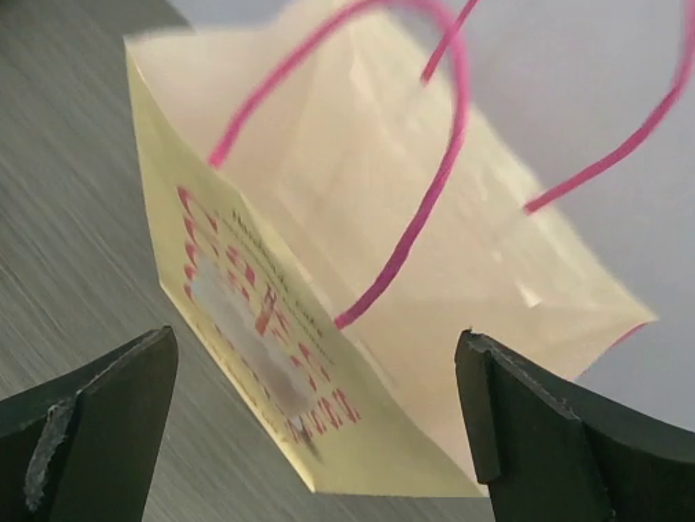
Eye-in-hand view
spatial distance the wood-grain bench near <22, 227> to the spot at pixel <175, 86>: 306 millimeters
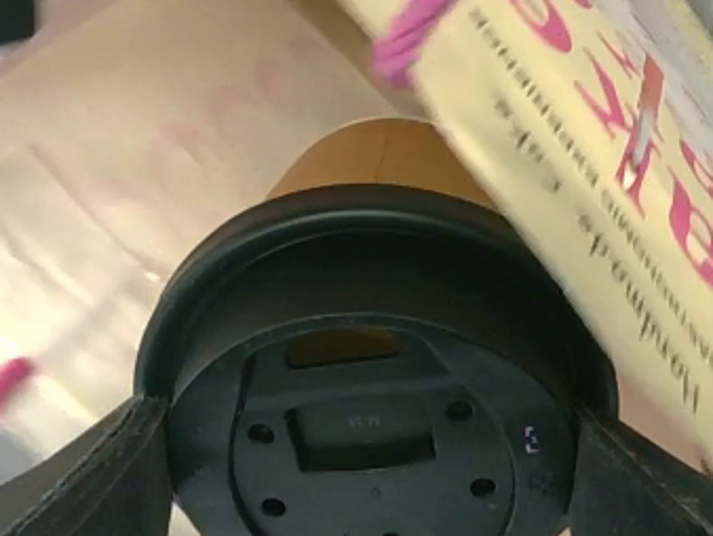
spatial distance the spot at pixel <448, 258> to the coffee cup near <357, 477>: 42 millimeters
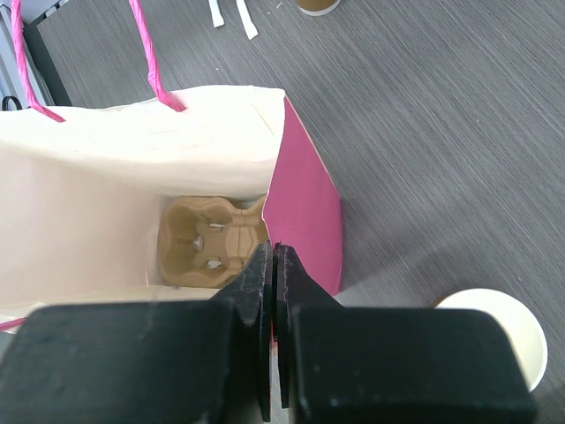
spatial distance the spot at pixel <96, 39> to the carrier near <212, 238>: 381 millimeters
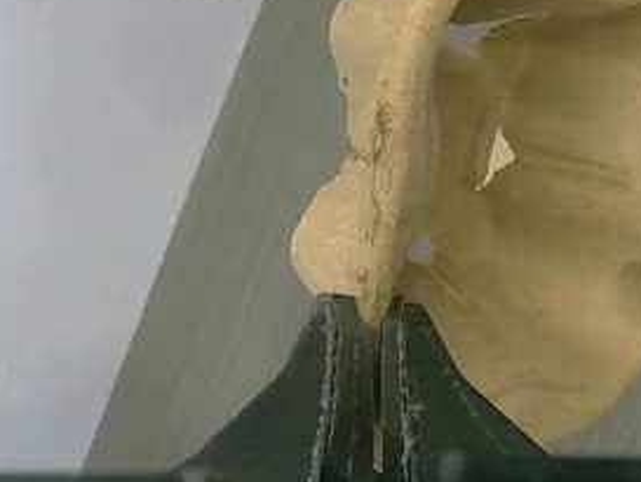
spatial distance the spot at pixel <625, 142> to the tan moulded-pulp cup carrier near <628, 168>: 6 millimeters
